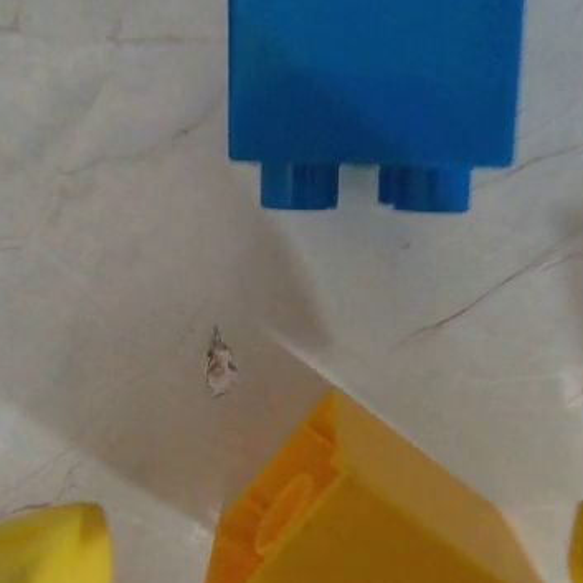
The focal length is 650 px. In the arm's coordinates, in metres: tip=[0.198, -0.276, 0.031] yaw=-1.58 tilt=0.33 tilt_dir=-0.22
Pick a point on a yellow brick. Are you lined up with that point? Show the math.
Yellow brick: pixel (385, 554)
Spot straight below the gripper: (339, 536)
Offset right in the picture: about 0.005 m
Offset up in the picture: about 0.005 m (as if seen from straight overhead; perspective puts the point's pixel below the landing spot)
Picture right, in the arm's axes = (cos(yaw), sin(yaw)) = (cos(-1.58), sin(-1.58)) = (-0.009, -1.000)
Picture up, in the arm's axes = (-sin(yaw), cos(yaw)) = (1.000, -0.009)
Move = offset right * picture right + offset up * picture up = 0.005 * (-0.009, -1.000) + 0.005 * (1.000, -0.009) = (0.005, -0.005) m
Goal = tip + move = (0.198, -0.276) + (0.005, -0.005) = (0.203, -0.281) m
Distance to move = sqrt(0.005^2 + (-0.005)^2) = 0.007 m
Lined up (within 0.02 m)? 0.007 < 0.02, so yes
